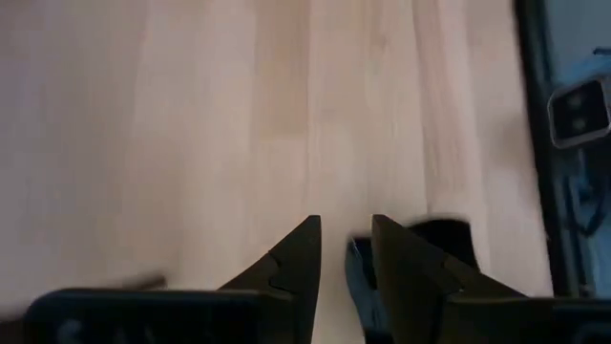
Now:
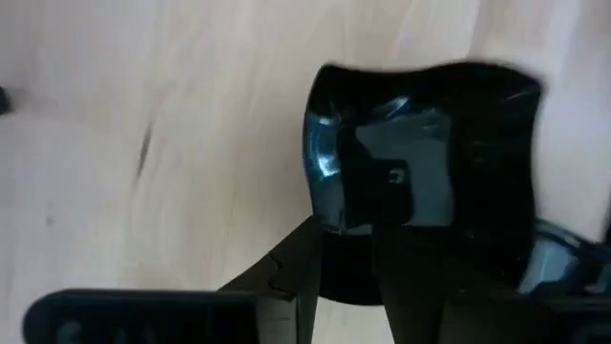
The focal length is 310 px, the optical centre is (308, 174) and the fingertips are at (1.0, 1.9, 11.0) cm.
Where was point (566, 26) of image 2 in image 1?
[478, 179]
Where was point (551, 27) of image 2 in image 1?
[469, 181]
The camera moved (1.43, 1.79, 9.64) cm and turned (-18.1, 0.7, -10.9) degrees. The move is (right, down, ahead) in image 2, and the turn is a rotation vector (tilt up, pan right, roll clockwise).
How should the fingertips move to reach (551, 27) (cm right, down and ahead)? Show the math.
In image 1: (469, 181)
Lens distortion: small
Without the rotation = (469, 181) rotated by (18.1, -0.7, 10.9) degrees = (474, 113)
Parallax in y = 113 − 27 = 86 px
Pixels from centre = 113 − 174 = -61 px
Depth = (focal length × move down − pixels from centre × move ahead) / parallax = (310 × 1.79 − (-61) × 9.64) / 86 = (554.9 − (-588.04)) / 86 = 1142.94 / 86 = 13.3 cm
Right of the camera ≈ 10.6 cm
Down from the camera ≈ -6.4 cm
Offset = (right, down, depth) − fingertips = (10.6, -6.4, 13.3) − (1.0, 1.9, 11.0) = (9.6, -8.3, 2.3) cm
Between the fingers? no
